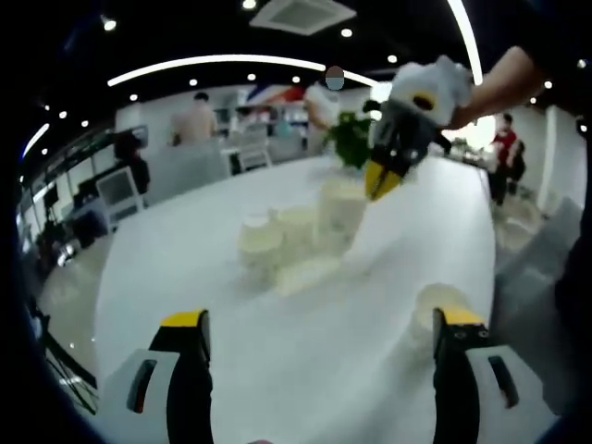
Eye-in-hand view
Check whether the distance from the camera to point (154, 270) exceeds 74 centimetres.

No.

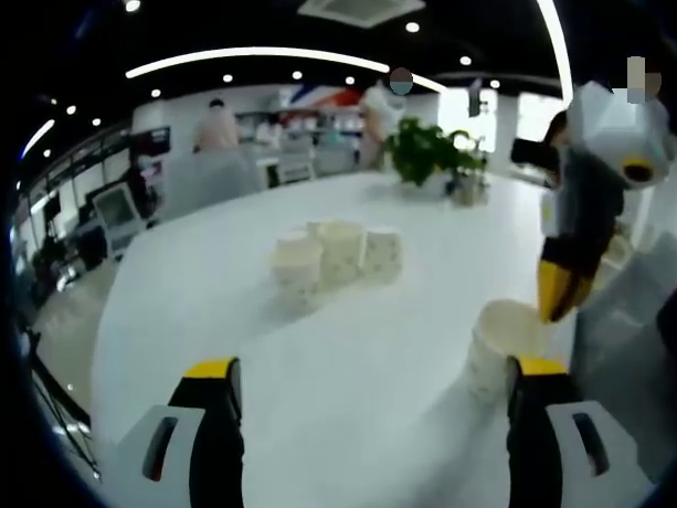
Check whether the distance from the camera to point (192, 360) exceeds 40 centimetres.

No.

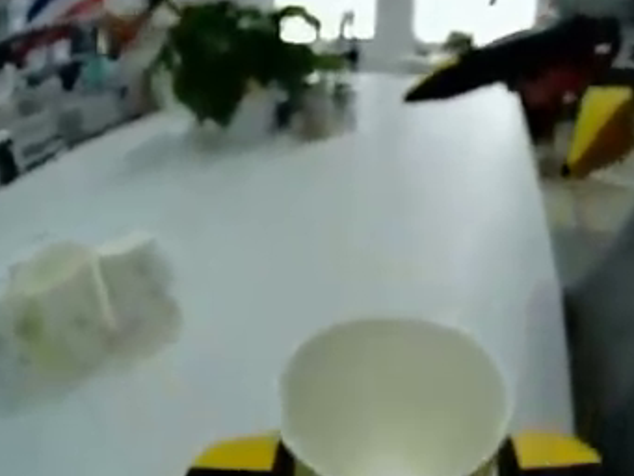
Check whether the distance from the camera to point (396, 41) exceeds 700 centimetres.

No.

